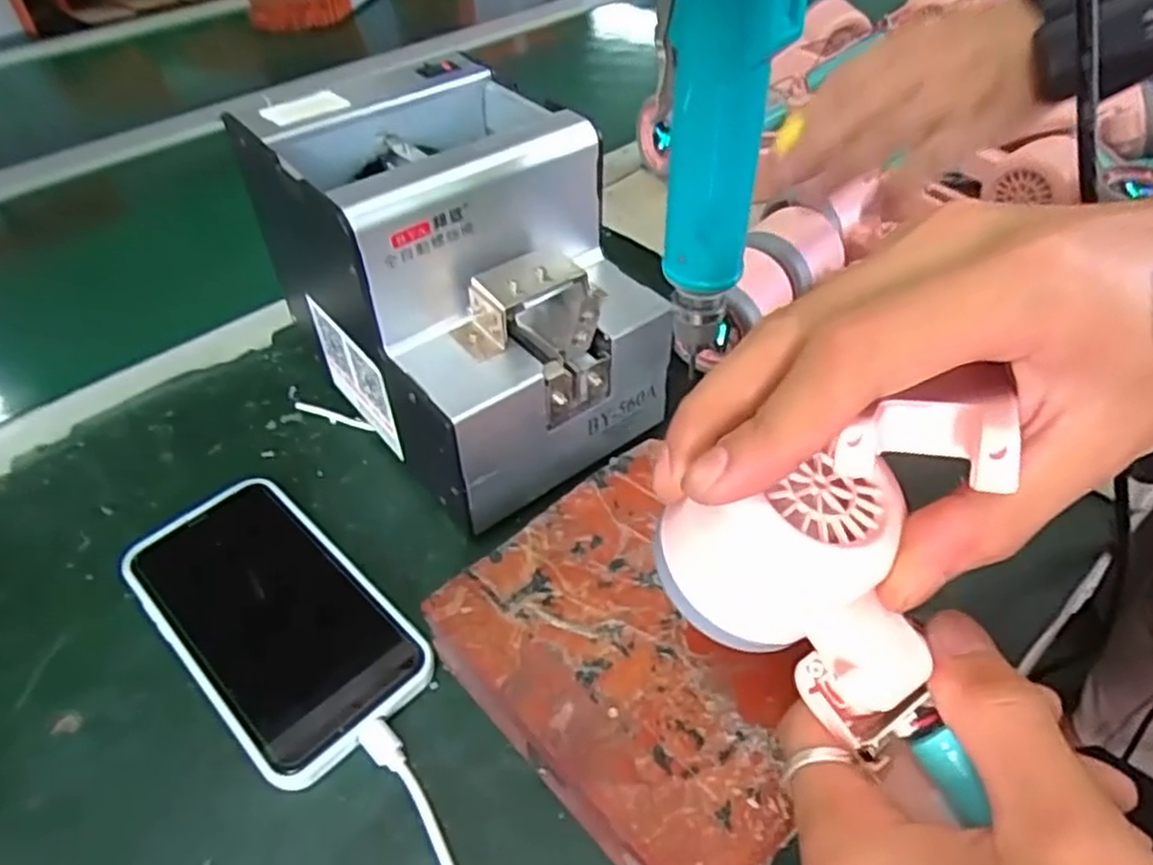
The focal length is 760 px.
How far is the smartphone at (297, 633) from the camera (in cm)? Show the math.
Edge pixels: (182, 515), (356, 748)
True size across the line of sight ≈ 12.3 cm
Size in pixels = √((356 − 182)² + (748 − 515)²) = 291 px
Depth = focal length × true size / size in pixels = 760 × 12.3 / 291 = 32.1 cm
